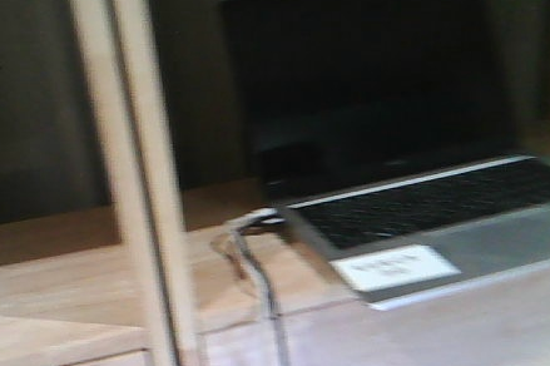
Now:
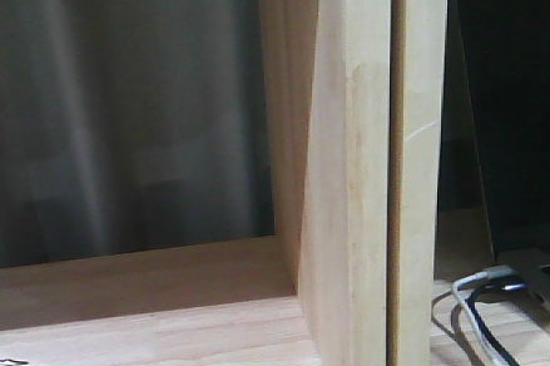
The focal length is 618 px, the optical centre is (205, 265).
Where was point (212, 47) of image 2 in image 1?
[47, 52]
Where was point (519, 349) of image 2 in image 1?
[270, 260]
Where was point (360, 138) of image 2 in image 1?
[111, 104]
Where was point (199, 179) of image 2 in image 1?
[49, 164]
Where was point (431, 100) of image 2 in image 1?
[154, 78]
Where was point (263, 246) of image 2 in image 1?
[102, 213]
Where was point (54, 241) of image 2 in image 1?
out of view
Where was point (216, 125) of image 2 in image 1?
[58, 117]
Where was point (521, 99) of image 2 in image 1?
[278, 86]
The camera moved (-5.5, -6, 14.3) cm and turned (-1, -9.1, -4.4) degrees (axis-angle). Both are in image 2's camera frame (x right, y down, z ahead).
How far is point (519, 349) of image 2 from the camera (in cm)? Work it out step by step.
In image 1: (270, 260)
Lens distortion: small
With the camera's turn undone = (270, 260) rotated by (1, 9.1, 4.4) degrees = (372, 258)
Disparity in x = 372 − 519 = -147 px
Pixels from centre = 372 − 205 = 167 px
Depth = (focal length × move right − pixels from centre × move ahead) / disparity = (618 × (-5.5) − 167 × 14.3) / (-147) = (-3399 − 2388.1) / (-147) = -5787.1 / (-147) = 39.4 cm
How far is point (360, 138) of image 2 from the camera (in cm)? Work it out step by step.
In image 1: (111, 104)
Lens distortion: small
With the camera's turn undone = (111, 104) rotated by (1, 9.1, 4.4) degrees = (223, 91)
Disparity in x = 223 − 360 = -137 px
Pixels from centre = 223 − 205 = 18 px
Depth = (focal length × move right − pixels from centre × move ahead) / disparity = (618 × (-5.5) − 18 × 14.3) / (-137) = (-3399 − 257.4) / (-137) = -3656.4 / (-137) = 26.7 cm
